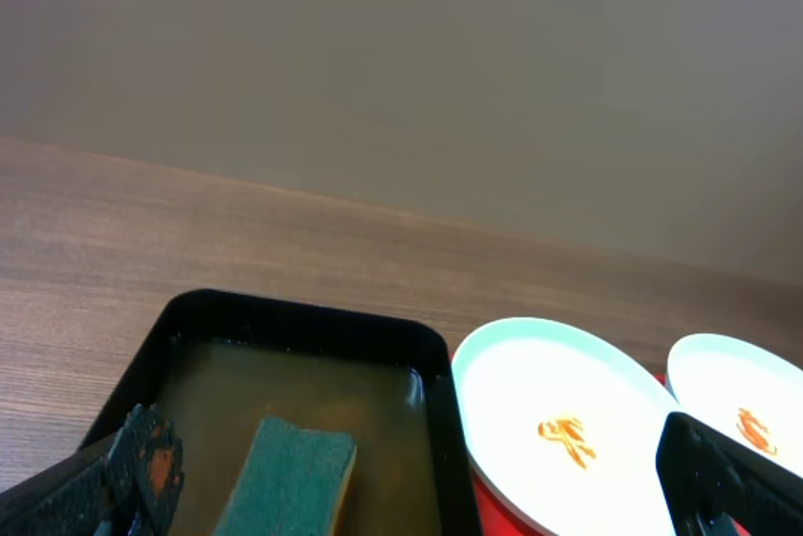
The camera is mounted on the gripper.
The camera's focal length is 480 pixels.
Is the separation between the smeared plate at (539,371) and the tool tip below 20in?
Yes.

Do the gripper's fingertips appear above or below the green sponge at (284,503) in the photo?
Above.

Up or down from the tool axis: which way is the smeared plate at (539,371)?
Down.

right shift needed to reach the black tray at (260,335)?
No.

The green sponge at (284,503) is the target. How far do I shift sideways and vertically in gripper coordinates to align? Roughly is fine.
Left: 6cm, down: 12cm.

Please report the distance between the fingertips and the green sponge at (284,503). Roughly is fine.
16cm.

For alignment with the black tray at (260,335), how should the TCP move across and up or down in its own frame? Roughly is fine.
Left: 11cm, down: 12cm.

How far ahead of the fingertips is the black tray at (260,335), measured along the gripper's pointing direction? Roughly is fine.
21cm.

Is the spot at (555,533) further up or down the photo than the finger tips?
Down.

